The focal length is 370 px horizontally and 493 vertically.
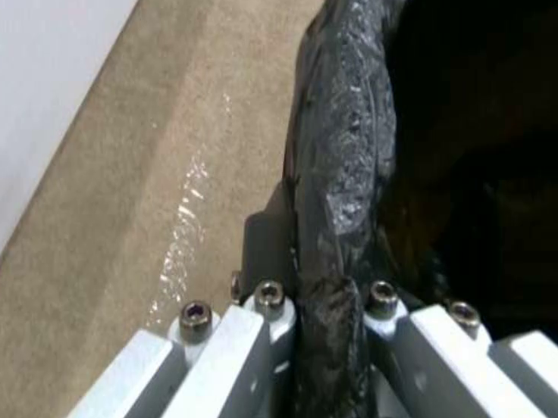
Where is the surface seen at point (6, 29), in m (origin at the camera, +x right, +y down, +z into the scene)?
(-0.315, -0.156, 0.415)

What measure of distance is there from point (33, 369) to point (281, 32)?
62.7cm

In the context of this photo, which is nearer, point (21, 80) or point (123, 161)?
point (21, 80)

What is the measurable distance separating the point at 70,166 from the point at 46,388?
255 millimetres

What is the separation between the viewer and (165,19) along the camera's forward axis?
2.435 ft

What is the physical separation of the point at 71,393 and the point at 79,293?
0.099 meters

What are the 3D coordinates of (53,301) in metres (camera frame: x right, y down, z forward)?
(-0.305, 0.093, 0.488)

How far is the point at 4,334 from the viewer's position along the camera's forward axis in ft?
1.510

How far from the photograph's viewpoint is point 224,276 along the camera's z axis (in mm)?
544

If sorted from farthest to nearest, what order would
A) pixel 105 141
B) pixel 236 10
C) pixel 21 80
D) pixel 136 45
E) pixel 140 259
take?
pixel 236 10 → pixel 136 45 → pixel 105 141 → pixel 140 259 → pixel 21 80

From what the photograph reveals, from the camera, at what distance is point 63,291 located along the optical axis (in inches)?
19.48

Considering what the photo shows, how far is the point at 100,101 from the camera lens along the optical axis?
633 millimetres

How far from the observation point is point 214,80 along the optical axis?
27.47 inches

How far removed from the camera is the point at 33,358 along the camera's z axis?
456 mm

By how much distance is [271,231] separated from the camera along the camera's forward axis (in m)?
0.115

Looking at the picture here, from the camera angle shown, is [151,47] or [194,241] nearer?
[194,241]

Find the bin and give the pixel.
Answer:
(344, 163)

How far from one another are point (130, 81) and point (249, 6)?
29.2 centimetres
